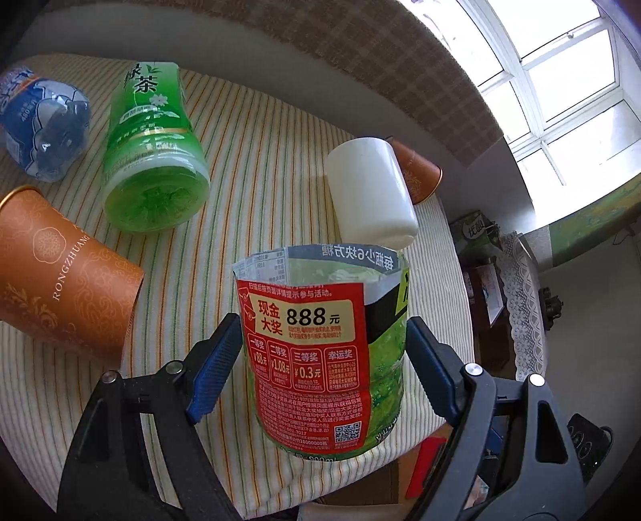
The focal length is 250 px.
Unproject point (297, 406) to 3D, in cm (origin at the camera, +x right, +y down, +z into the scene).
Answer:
(-0.9, 5.8, 8.1)

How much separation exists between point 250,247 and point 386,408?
13.9 cm

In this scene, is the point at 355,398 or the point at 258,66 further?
the point at 258,66

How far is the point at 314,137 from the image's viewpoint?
27.2 cm

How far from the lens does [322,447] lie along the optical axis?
8.0 cm

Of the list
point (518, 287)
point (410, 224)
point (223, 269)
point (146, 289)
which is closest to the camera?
point (146, 289)

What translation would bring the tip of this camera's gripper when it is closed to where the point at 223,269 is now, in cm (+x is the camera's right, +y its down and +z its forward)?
(-6.6, -2.4, 2.8)

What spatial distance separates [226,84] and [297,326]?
275mm

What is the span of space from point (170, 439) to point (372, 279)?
3.19 inches

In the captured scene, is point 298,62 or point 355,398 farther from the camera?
point 298,62

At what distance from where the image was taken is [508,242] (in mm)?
880

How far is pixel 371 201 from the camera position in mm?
192

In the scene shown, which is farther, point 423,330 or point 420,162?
point 420,162

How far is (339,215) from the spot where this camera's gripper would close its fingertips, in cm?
11.4

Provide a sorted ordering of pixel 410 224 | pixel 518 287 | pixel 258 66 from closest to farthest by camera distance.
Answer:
pixel 410 224 < pixel 258 66 < pixel 518 287

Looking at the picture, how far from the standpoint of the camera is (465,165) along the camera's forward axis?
45.2 cm

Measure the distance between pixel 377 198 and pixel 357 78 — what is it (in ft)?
0.716

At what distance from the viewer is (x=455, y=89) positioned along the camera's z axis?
283mm

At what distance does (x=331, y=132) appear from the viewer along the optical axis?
0.300m

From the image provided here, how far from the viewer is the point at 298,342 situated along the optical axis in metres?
0.079

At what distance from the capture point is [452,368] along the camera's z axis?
7.3 centimetres

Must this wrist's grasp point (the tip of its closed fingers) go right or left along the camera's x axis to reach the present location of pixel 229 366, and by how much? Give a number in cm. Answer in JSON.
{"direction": "left", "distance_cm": 4.0}

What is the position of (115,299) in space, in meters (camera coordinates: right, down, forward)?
(-0.082, 0.018, 0.072)

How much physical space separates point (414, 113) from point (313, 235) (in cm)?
29.6

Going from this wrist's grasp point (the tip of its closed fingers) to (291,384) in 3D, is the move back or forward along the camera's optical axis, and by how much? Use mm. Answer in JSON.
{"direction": "back", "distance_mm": 50}

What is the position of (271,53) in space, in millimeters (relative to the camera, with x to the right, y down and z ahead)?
(-62, -251, 228)
